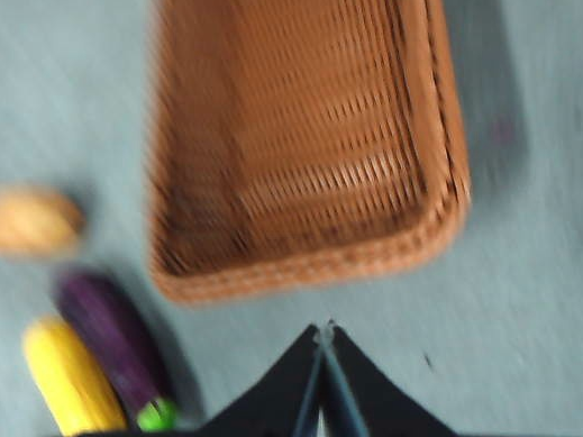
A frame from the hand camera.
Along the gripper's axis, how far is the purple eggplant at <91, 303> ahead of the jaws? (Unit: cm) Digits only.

22

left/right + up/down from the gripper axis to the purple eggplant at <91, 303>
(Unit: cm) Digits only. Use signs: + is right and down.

[-18, 11]

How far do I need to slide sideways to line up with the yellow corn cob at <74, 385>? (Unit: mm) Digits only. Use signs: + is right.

-176

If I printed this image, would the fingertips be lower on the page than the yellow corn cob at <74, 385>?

Nope

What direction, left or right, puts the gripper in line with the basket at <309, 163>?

left

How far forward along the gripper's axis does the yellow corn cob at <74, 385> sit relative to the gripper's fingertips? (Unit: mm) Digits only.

177

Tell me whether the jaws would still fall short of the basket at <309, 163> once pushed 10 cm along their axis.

Yep

